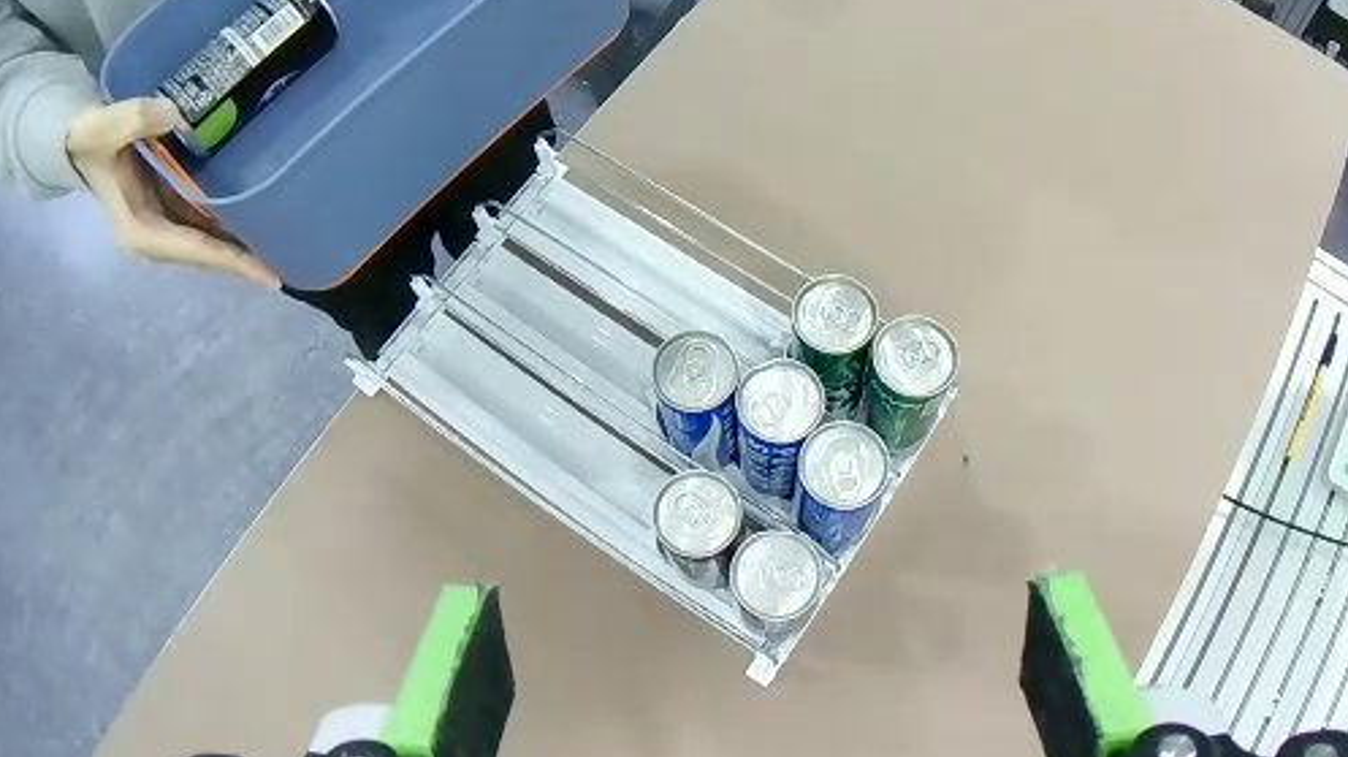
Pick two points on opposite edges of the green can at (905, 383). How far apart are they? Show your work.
True size ~ 4.6 cm
Endpoints: (872, 367), (942, 402)
Apparent size = sqrt((942 - 872)**2 + (402 - 367)**2) = 78 px
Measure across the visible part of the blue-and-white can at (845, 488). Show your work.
True size ~ 4.7 cm
Endpoints: (798, 477), (880, 497)
Apparent size = sqrt((880 - 798)**2 + (497 - 477)**2) = 84 px
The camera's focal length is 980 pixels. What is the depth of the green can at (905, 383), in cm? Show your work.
Depth = focal length * true size / apparent size = 980 * 4.6 / 78 = 57.8 cm
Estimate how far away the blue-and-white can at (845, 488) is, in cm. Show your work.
Depth = focal length * true size / apparent size = 980 * 4.7 / 84 = 54.8 cm
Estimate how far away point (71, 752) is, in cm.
129.3
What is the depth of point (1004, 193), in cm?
78.5
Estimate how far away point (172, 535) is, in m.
1.498
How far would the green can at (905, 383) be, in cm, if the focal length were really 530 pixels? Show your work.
Depth = focal length * true size / apparent size = 530 * 4.6 / 78 = 31.3 cm
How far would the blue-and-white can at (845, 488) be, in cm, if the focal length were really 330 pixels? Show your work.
Depth = focal length * true size / apparent size = 330 * 4.7 / 84 = 18.5 cm
